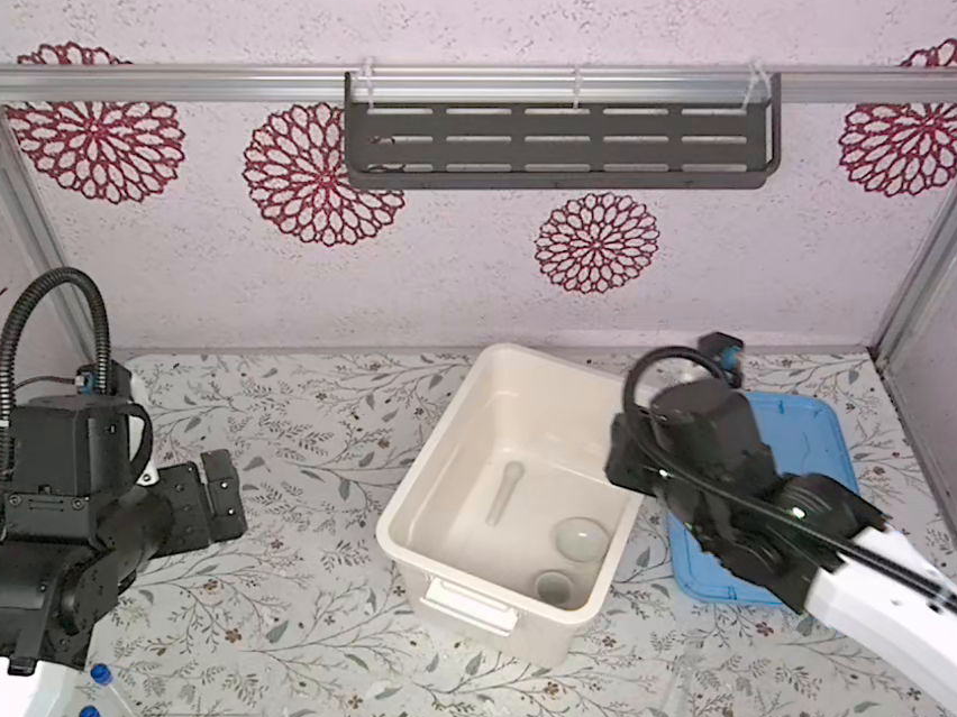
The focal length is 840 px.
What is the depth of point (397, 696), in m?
0.91
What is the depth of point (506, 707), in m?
0.90
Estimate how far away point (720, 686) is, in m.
0.92
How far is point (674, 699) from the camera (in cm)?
90.8
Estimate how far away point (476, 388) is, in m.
0.97
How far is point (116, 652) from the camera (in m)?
0.94
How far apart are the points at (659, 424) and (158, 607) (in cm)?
66.0
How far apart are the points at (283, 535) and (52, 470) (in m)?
0.58
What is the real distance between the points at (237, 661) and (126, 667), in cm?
12.2
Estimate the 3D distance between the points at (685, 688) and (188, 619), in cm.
56.8
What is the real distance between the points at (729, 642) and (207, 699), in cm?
58.7
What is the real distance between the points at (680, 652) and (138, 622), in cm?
62.1
